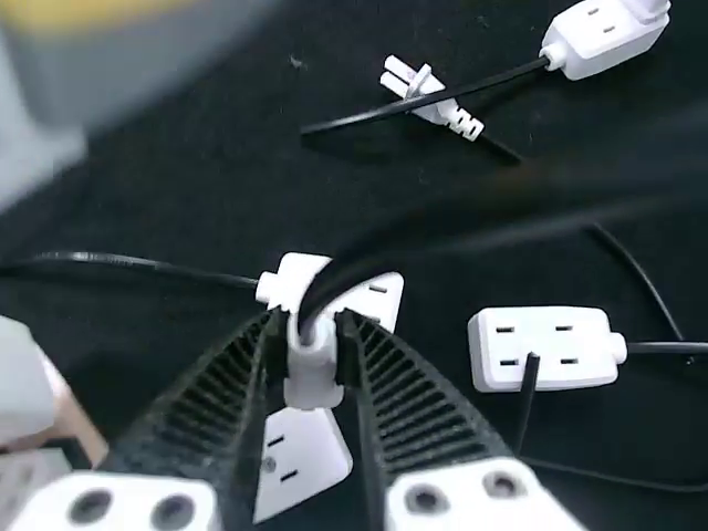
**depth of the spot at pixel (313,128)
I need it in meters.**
0.23

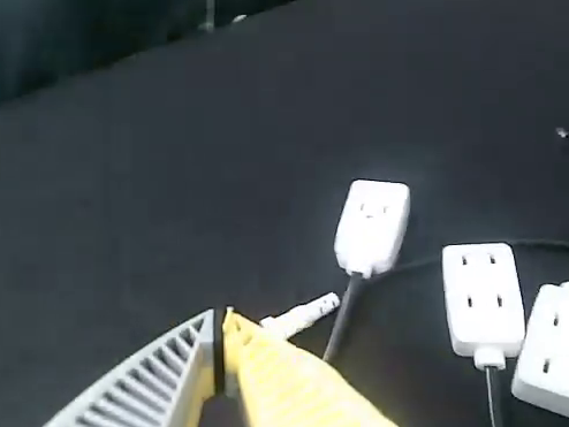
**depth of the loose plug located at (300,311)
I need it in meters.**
0.25

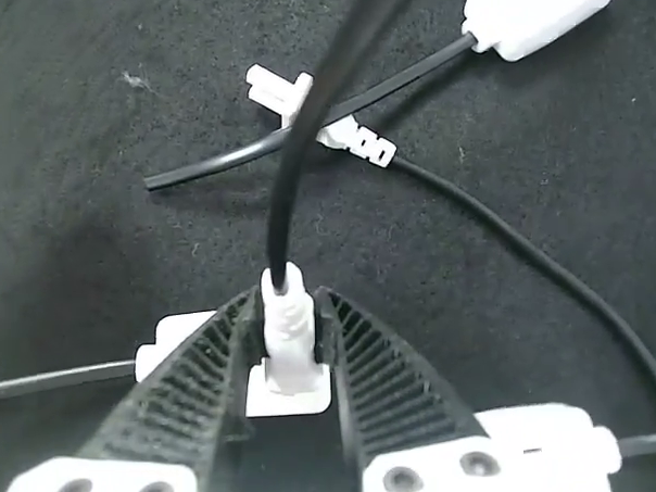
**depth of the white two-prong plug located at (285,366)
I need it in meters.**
0.12

